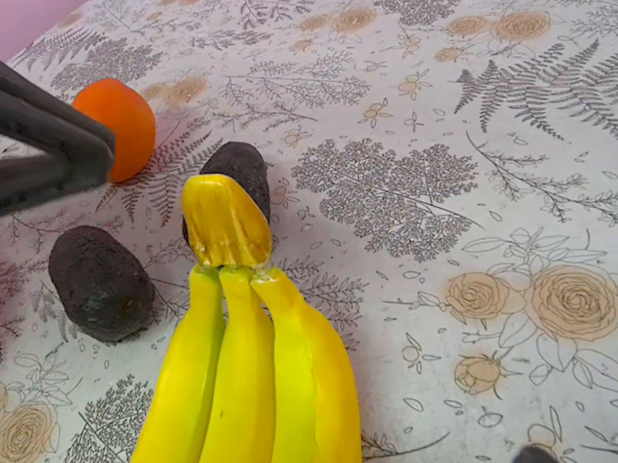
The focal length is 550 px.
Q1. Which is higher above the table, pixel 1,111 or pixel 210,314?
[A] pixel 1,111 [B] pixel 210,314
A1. A

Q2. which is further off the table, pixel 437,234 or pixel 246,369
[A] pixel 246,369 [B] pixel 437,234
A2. A

